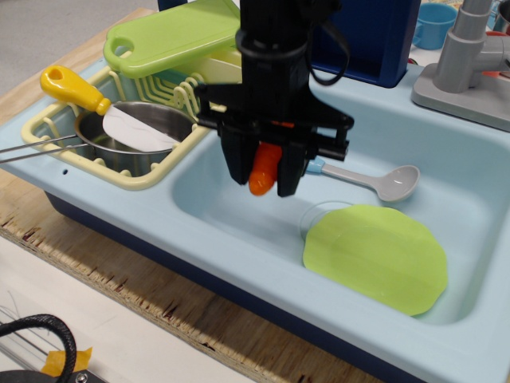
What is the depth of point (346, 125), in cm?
28.4
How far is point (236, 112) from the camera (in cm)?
31.2
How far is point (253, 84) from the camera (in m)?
0.280
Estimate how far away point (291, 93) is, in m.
0.285
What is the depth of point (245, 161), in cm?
33.5
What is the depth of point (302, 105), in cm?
29.8
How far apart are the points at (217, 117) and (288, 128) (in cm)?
4.8
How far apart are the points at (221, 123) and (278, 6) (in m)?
0.092
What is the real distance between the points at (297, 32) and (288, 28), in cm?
1.1
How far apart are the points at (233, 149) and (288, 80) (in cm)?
6.6
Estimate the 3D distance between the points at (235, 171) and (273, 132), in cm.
4.3
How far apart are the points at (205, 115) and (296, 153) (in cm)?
6.8
